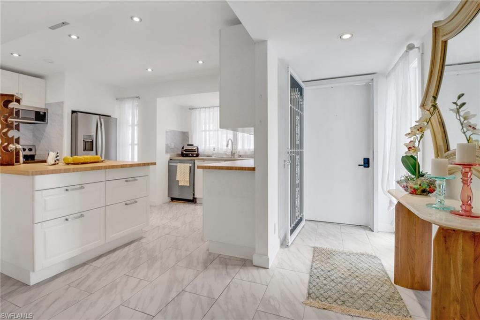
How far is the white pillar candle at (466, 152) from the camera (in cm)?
121.4
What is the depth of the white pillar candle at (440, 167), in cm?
133.9
